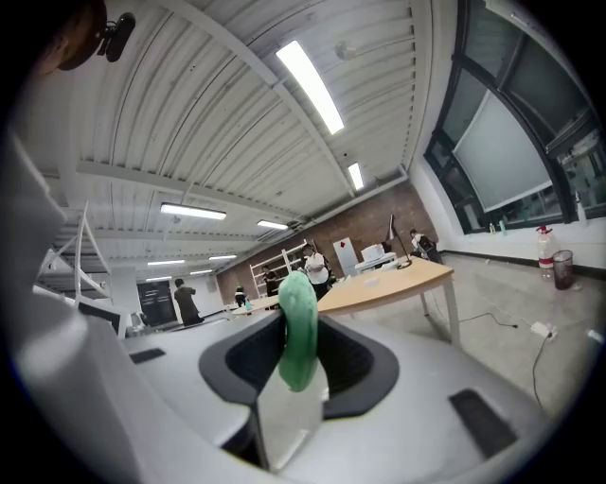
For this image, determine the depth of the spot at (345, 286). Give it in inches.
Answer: 56.0 in
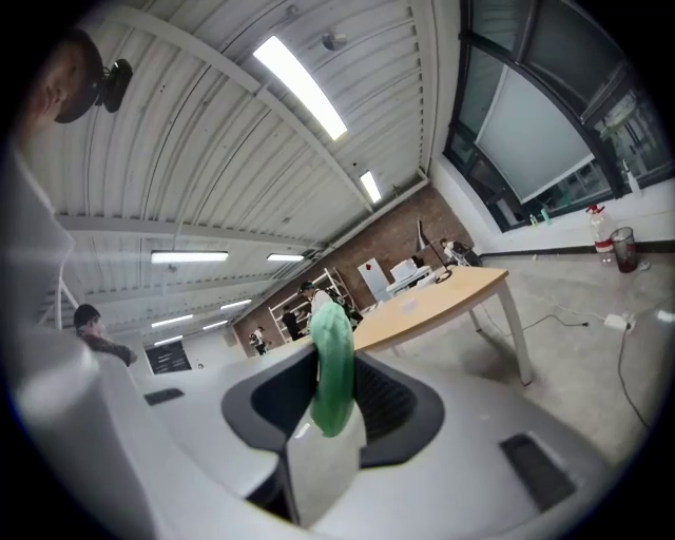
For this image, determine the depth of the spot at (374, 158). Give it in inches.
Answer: 103.9 in
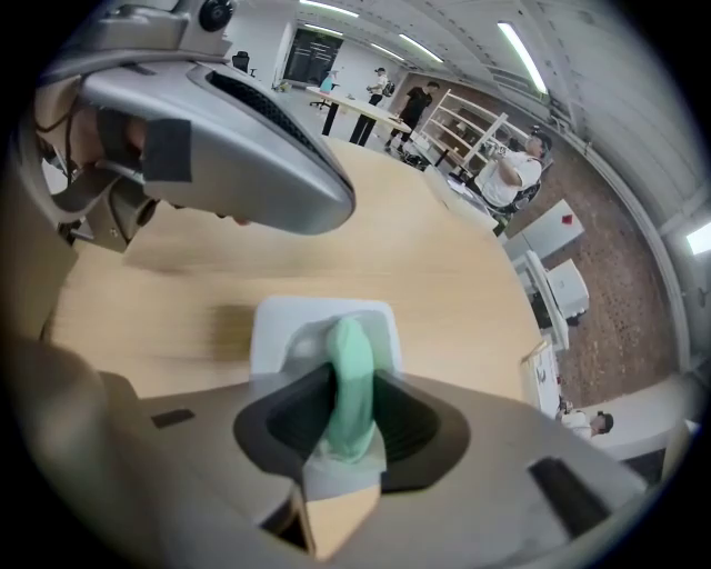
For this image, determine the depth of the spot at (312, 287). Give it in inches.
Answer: 6.3 in
